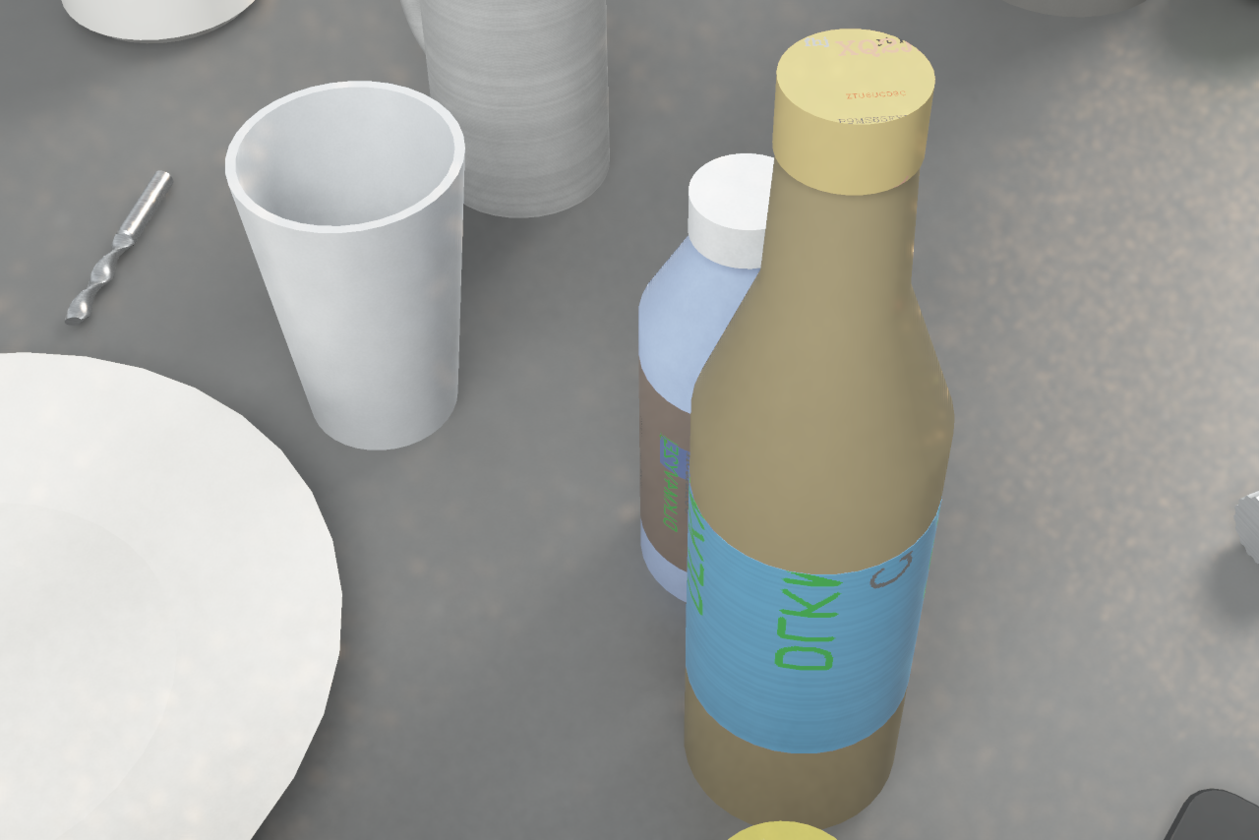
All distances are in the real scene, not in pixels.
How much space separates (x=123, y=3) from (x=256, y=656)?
32.5 cm

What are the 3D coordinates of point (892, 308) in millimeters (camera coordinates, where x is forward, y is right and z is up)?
(370, 54, 23)

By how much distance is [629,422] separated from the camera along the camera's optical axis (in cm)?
59.5

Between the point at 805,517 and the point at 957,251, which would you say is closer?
the point at 805,517

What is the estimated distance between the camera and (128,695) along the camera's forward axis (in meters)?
0.52

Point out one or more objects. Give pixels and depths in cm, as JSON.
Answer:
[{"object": "cup", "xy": [367, 277], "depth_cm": 52.0}]

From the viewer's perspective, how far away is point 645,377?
0.49m

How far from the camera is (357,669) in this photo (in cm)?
52.9

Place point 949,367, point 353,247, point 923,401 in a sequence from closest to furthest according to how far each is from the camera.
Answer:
point 923,401 → point 353,247 → point 949,367

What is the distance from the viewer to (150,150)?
693mm

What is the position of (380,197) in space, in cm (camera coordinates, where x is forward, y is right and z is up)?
(57.6, -8.0, 7.1)

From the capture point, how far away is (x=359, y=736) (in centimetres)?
51.3

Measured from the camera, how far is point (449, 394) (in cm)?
58.9

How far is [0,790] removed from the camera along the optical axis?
498 mm

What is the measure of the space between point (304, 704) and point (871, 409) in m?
0.20

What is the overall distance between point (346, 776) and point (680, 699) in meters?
0.10

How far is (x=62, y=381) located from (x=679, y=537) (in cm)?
21.4

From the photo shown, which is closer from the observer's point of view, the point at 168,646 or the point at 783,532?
the point at 783,532
